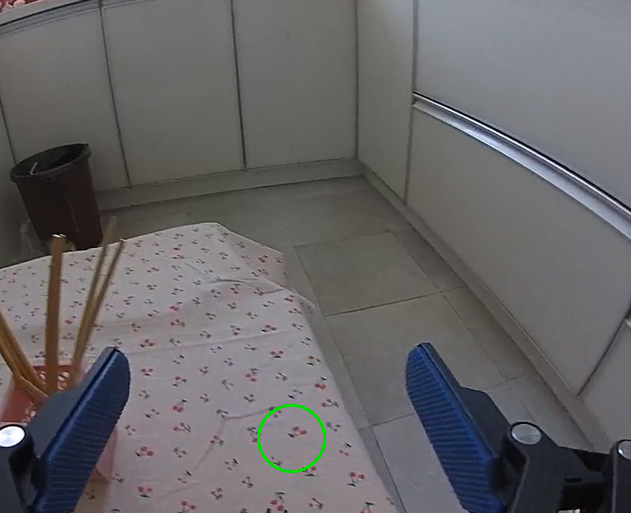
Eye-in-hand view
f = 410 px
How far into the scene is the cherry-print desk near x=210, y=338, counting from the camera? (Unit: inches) approximately 18.7 inches
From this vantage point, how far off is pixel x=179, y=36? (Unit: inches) approximately 41.6 inches
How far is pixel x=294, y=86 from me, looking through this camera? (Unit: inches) approximately 49.2 inches
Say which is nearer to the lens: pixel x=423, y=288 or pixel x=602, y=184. pixel x=602, y=184
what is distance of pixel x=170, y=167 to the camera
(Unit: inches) approximately 50.6 inches
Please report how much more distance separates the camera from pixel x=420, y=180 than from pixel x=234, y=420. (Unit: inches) approximately 26.0 inches
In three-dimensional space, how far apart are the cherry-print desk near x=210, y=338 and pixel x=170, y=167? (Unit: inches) approximately 38.2 inches
